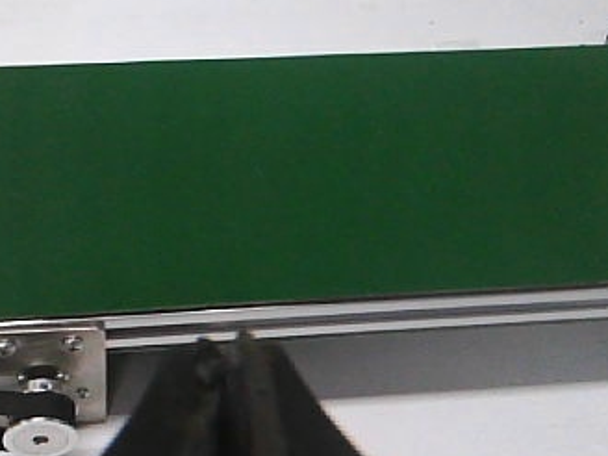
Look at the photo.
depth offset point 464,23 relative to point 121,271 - 25.5 centimetres
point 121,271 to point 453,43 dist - 32.0 centimetres
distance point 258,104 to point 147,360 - 12.7 centimetres
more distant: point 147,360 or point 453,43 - point 453,43
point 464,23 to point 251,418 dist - 55.0 centimetres
